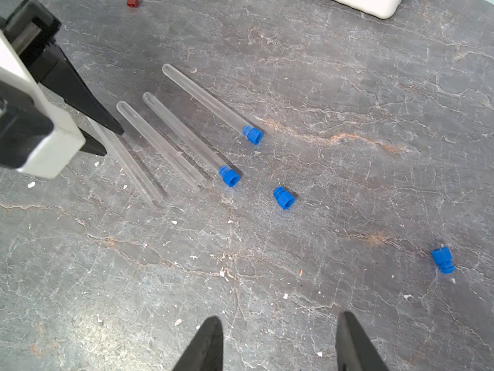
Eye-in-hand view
Would a 14 cm advance of the TCP along its approach vector fall short of the outermost bare tube @ column 138, row 175? Yes or no?
Answer:
Yes.
L/R offset to the outermost bare tube @ column 138, row 175 from the tips in centimeters? Round it.
Answer:
16 cm to the left.
